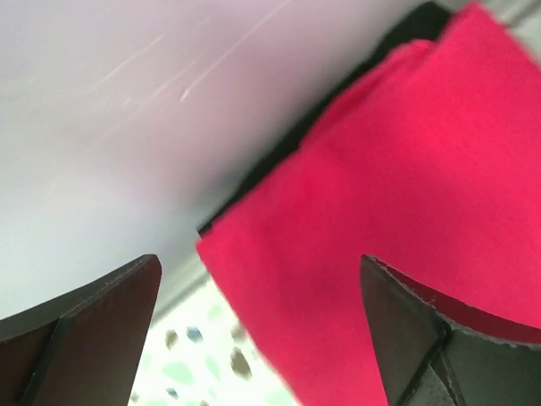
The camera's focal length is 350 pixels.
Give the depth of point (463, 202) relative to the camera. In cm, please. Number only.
16.4
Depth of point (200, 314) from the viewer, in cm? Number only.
29.4
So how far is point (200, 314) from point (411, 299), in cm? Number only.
23.3
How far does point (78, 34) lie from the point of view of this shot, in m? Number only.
0.103
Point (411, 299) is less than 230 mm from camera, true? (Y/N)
Y.
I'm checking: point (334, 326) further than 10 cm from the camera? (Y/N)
Y.
